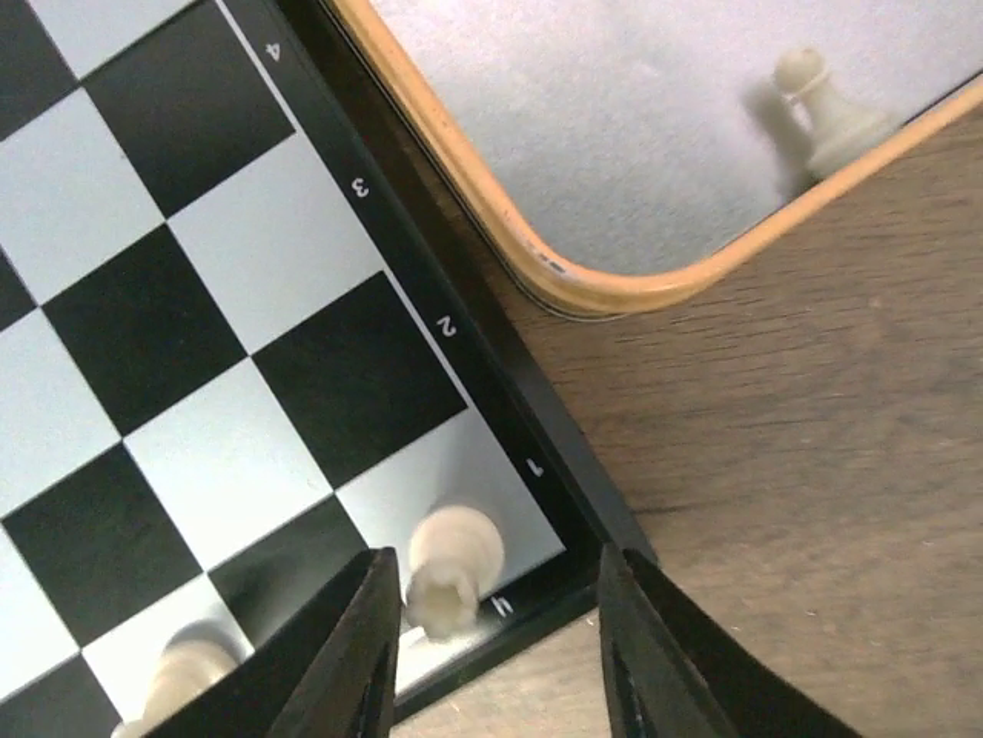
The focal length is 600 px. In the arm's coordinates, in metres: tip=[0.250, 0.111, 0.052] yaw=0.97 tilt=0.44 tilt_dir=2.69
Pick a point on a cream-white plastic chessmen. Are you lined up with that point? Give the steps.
Cream-white plastic chessmen: pixel (455, 545)
Spot straight below the gripper: (504, 554)
Gap right in the picture ~ -0.009 m
Gap up in the picture ~ 0.002 m
Picture right, in the arm's axes = (cos(yaw), sin(yaw)) = (cos(0.97), sin(0.97)) = (0.565, 0.825)
Picture up, in the arm's axes = (-sin(yaw), cos(yaw)) = (-0.825, 0.565)
Move = gap right * picture right + gap up * picture up = -0.009 * (0.565, 0.825) + 0.002 * (-0.825, 0.565) = (-0.007, -0.006) m
Target = tip + move = (0.250, 0.111) + (-0.007, -0.006) = (0.243, 0.105) m
Distance to move = sqrt((-0.007)**2 + (-0.006)**2) = 0.009 m
Lined up (within 0.02 m)? 0.009 < 0.02, so yes
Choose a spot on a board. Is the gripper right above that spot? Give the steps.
Board: pixel (251, 377)
Spot straight below the gripper: (504, 554)
Gap right in the picture ~ -0.050 m
Gap up in the picture ~ 0.032 m
Picture right, in the arm's axes = (cos(yaw), sin(yaw)) = (cos(0.97), sin(0.97)) = (0.565, 0.825)
Picture up, in the arm's axes = (-sin(yaw), cos(yaw)) = (-0.825, 0.565)
Move = gap right * picture right + gap up * picture up = -0.050 * (0.565, 0.825) + 0.032 * (-0.825, 0.565) = (-0.055, -0.023) m
Target = tip + move = (0.250, 0.111) + (-0.055, -0.023) = (0.195, 0.088) m
Distance to move = sqrt((-0.055)**2 + (-0.023)**2) = 0.060 m
Lined up (within 0.02 m)? 0.060 >= 0.02, so no
